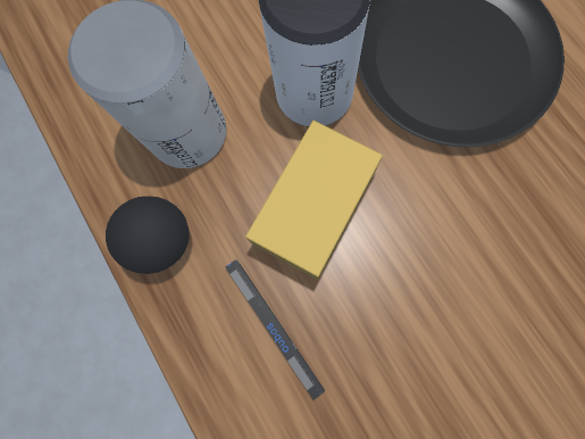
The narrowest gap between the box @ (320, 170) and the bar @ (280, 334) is 0.017 m.
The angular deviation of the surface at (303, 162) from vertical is 90 deg.
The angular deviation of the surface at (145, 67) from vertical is 90 deg.
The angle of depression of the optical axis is 78 deg.
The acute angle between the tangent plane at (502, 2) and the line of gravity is 67 deg.
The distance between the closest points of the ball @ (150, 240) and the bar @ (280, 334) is 0.032 m.
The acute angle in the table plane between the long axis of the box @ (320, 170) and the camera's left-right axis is 61 deg.
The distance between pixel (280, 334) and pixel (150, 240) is 0.115 m.
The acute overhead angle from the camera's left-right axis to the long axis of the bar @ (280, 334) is 55 deg.
